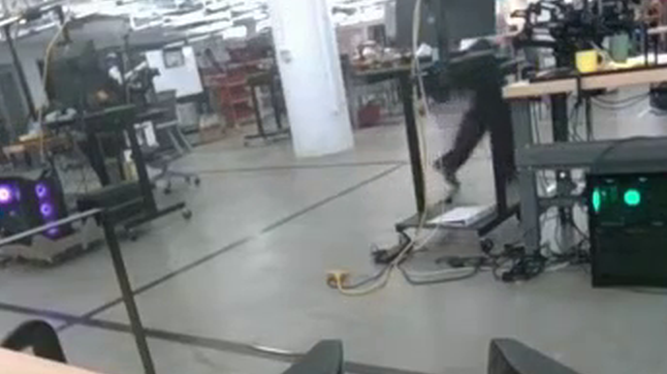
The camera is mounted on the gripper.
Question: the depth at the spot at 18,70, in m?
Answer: About 5.12 meters from the camera.

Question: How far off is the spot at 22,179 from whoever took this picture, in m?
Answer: Close to 4.59 meters.

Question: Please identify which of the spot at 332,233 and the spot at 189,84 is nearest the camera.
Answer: The spot at 332,233, I think.

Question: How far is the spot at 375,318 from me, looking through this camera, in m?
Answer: 2.70 meters.

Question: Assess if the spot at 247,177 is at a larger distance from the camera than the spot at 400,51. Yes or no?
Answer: yes

